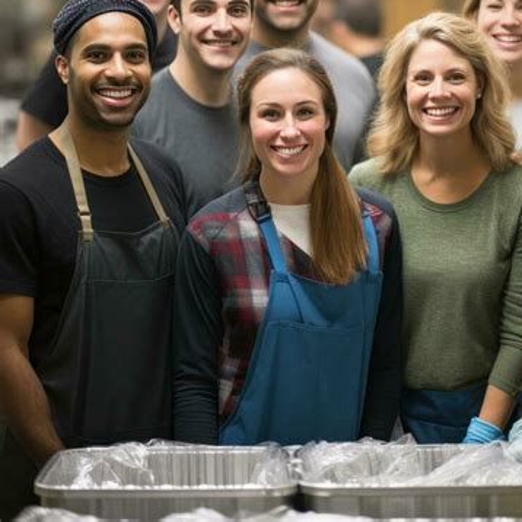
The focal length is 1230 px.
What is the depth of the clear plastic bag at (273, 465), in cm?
209.0
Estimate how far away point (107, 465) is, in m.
2.150
